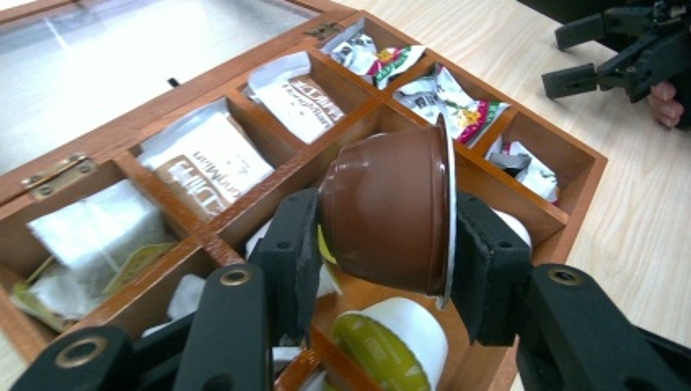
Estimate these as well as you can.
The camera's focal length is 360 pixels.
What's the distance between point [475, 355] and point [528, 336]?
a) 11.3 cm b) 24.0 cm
a
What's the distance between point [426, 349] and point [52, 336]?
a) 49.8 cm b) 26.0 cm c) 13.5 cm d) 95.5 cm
c
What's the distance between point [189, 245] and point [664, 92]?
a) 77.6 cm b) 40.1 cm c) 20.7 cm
b
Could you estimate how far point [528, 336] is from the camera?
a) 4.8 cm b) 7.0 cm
b
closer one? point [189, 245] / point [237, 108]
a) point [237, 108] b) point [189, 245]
b
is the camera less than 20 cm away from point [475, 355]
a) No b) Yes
b
